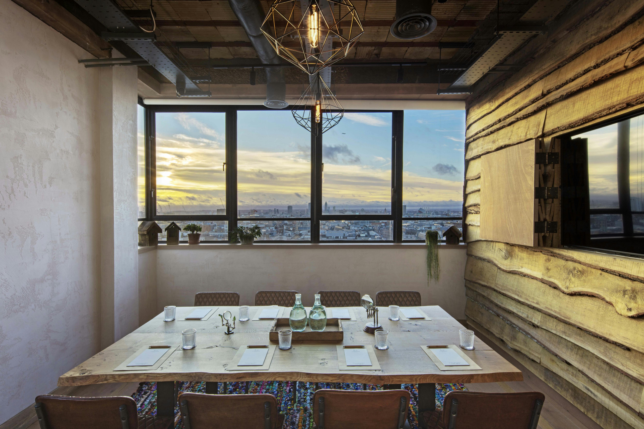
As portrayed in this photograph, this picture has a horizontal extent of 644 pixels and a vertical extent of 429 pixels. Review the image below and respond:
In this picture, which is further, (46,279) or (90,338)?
(90,338)

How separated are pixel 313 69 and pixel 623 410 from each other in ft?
9.93

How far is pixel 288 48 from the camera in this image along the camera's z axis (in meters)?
1.83

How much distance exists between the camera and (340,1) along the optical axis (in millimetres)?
1583

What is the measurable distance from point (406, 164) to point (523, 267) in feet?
7.45

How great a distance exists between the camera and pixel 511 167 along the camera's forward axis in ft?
11.2

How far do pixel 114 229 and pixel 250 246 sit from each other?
1742 millimetres

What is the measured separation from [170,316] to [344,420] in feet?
5.83

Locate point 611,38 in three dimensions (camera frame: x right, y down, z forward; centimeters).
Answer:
(199, -121, 234)

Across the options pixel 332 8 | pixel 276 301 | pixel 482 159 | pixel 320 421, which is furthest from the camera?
pixel 482 159

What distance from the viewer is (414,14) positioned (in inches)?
98.8

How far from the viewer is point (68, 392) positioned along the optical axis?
310 cm

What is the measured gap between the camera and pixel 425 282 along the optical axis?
484cm

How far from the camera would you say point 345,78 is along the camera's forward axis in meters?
4.67

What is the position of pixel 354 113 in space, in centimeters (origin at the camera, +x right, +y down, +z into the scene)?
(49, -151, 509)

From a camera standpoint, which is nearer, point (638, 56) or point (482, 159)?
point (638, 56)

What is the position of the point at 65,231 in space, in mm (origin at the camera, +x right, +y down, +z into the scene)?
(-2337, 157, 3107)

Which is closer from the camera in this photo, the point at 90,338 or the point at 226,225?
the point at 90,338

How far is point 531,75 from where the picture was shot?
329 cm

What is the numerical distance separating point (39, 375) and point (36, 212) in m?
1.35

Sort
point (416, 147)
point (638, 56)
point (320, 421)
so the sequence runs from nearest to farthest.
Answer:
1. point (320, 421)
2. point (638, 56)
3. point (416, 147)

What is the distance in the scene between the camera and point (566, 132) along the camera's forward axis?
285 cm

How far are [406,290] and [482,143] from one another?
2226 millimetres
